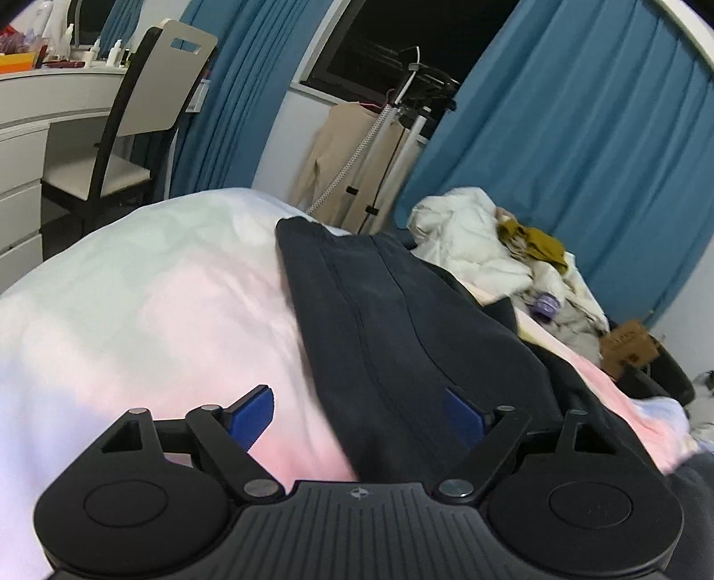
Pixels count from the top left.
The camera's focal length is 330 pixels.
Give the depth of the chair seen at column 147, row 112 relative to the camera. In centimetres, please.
around 69.8 cm
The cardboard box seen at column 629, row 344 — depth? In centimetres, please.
around 119.1 cm
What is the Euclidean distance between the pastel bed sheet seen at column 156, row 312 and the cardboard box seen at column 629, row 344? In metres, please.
around 1.735 m
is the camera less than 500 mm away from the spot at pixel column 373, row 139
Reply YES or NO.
NO
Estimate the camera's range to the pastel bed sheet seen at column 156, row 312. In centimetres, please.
around 19.0 cm
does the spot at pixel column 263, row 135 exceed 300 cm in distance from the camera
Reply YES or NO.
NO
